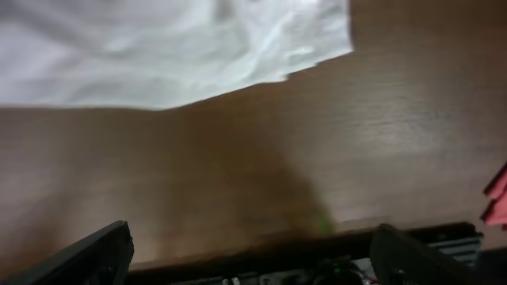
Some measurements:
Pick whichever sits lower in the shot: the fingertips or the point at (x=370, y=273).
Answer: The point at (x=370, y=273)
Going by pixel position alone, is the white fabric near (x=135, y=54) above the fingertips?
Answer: Yes
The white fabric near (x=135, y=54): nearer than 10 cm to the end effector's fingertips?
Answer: No
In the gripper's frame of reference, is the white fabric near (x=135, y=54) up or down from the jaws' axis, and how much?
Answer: Up: 4.9 cm
